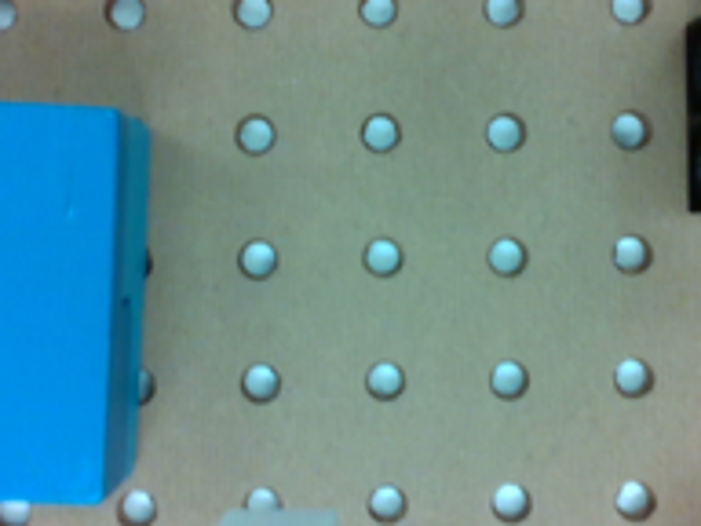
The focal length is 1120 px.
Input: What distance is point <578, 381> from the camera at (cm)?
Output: 21.7 centimetres
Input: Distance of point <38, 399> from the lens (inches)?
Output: 7.6 inches
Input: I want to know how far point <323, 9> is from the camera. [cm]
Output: 21.7 centimetres
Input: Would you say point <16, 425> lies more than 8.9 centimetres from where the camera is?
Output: Yes
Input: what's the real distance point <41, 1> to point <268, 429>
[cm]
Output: 9.4 centimetres
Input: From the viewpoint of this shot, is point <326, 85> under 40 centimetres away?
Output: Yes
